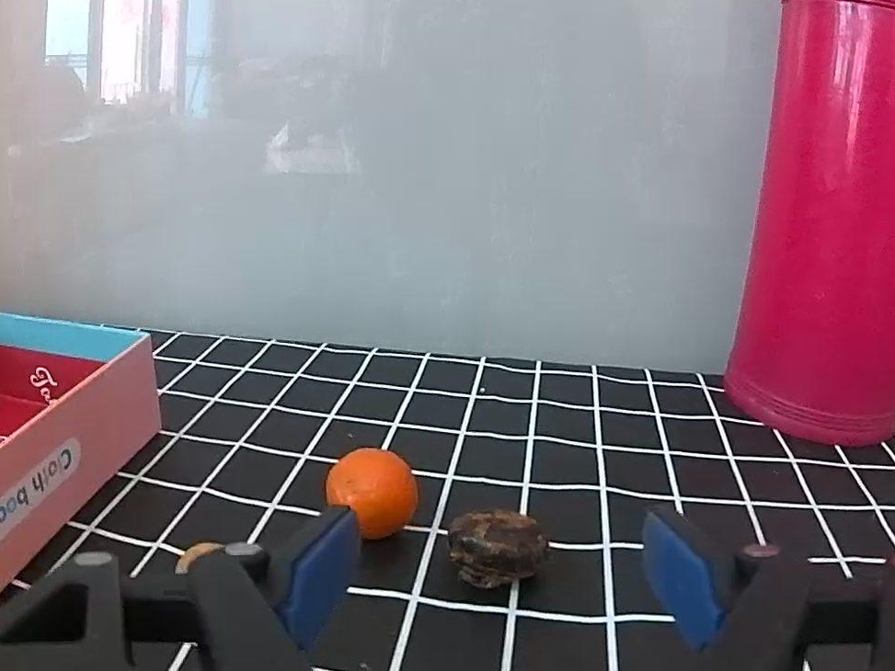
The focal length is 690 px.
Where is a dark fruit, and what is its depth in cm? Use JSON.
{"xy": [491, 546], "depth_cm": 25.7}
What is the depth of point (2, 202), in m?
0.512
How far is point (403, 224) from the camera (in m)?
0.501
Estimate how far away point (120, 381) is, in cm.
30.7
